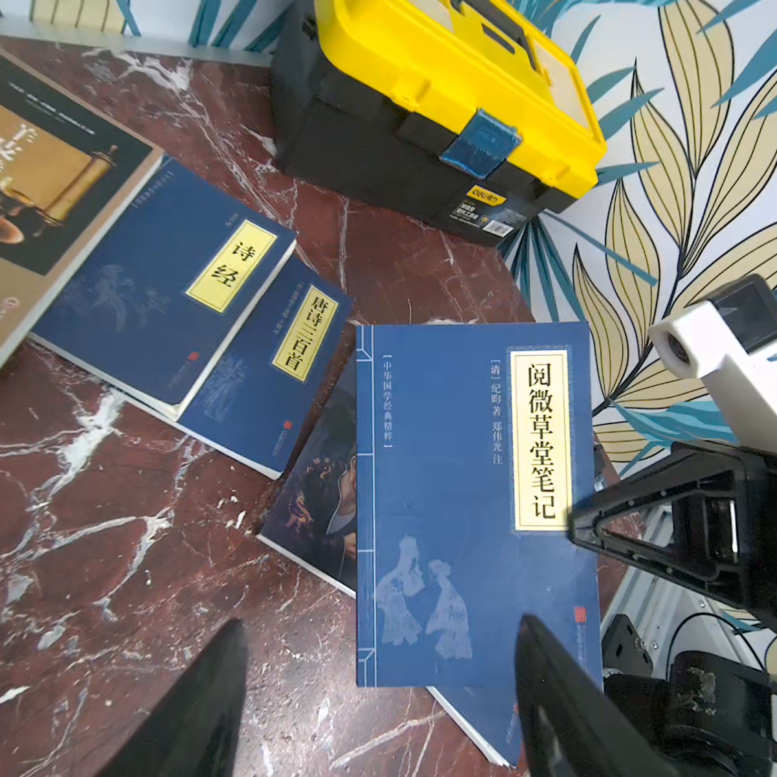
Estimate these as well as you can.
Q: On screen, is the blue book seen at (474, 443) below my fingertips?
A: No.
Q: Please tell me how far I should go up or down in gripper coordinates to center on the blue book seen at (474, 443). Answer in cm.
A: 4.6 cm down.
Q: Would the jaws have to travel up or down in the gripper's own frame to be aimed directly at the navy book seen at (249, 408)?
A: Down.
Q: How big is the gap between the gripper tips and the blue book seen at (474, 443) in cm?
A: 15.5 cm.
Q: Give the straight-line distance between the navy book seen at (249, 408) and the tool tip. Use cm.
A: 25.7 cm.
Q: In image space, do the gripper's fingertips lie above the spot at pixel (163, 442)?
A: No.
